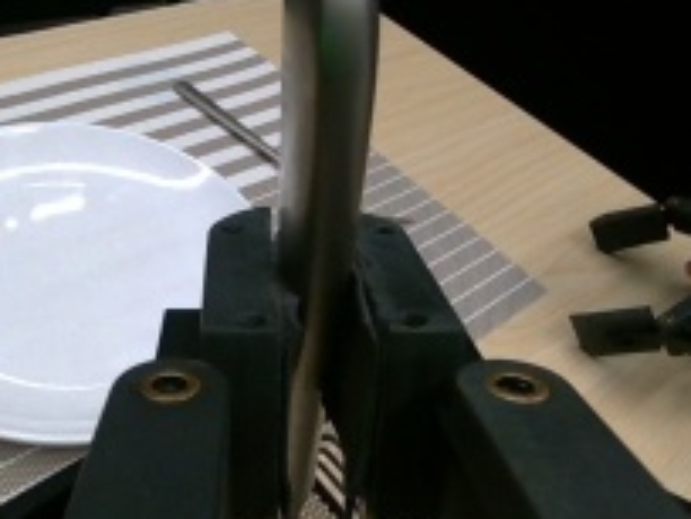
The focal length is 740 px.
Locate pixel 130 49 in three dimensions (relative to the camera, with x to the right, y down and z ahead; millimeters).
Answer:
(-152, -149, 501)

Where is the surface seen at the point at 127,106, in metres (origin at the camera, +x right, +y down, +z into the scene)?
(-0.139, -0.097, 0.451)

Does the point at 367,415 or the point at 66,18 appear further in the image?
the point at 66,18

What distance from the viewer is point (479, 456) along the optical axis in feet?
0.23

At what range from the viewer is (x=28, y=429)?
0.882ft

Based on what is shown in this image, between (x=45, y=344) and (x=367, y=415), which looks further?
(x=45, y=344)

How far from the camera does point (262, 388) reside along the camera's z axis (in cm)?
7.8

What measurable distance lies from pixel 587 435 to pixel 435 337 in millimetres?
18

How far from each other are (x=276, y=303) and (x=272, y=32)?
0.52m

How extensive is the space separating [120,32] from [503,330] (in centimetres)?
33.4

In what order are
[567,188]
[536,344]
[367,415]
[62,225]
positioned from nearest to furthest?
[367,415], [62,225], [536,344], [567,188]

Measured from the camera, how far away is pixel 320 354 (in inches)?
3.54

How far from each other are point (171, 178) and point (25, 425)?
16.9cm

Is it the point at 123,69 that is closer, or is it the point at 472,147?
the point at 123,69

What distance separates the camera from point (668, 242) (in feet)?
1.68

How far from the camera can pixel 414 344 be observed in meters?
0.08

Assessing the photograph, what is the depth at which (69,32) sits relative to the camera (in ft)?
1.62

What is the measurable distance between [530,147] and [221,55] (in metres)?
0.23

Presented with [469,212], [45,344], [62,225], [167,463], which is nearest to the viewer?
[167,463]

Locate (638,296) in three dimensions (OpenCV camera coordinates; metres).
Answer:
(0.171, 0.021, 0.464)

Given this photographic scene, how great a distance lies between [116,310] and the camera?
335mm

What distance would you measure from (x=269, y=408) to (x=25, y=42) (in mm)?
473

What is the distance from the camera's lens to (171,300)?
13.64 inches
